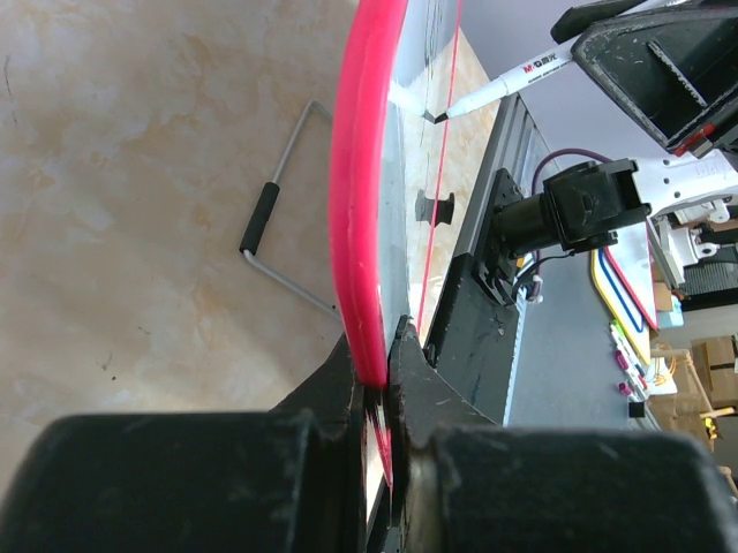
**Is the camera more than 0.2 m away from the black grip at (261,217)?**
Yes.

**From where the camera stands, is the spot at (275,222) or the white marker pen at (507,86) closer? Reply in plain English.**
In this photo, of the spot at (275,222) and the white marker pen at (507,86), the one closer to the camera is the white marker pen at (507,86).

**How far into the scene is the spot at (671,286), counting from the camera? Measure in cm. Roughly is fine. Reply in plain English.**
From the lens, the spot at (671,286) is about 136 cm away.

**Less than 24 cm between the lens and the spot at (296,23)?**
No.

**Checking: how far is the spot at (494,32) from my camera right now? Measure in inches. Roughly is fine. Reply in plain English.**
The distance between the lens and the spot at (494,32) is 26 in.

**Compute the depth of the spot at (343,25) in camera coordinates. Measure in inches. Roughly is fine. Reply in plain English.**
The spot at (343,25) is at a depth of 16 in.

